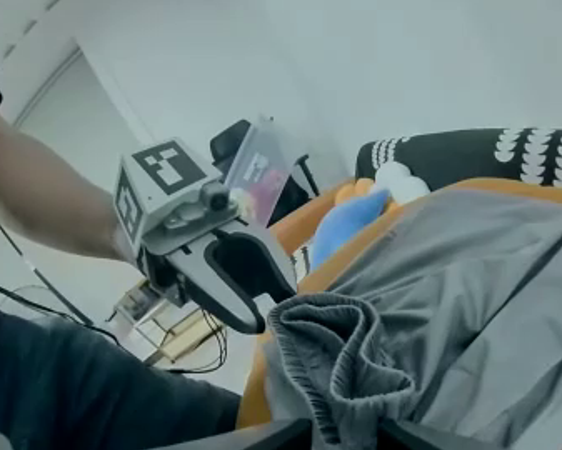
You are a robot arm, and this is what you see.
Prompt: How much distance lies between the spot at (412, 70) and the spot at (529, 102), point to point, in cm? Leave out the unit.
Response: 34.5

Prompt: Please give distance of the spot at (391, 130) from the spot at (202, 362). Report lengths in cm. Leave out the unit.
Response: 196.6

Prompt: Does the spot at (202, 362) appear deeper in the image than the spot at (412, 70)? Return a boolean.
Response: true

Prompt: From the camera, how far is the spot at (164, 264), in cm? Leave out the unit.
Response: 22.3

Prompt: Camera distance of the spot at (529, 102), in cm? Leave out the unit.
Response: 31.8

Prompt: Give me the range from the camera to the spot at (454, 175). Report lengths in cm. Leave out the unit.
Response: 52.3

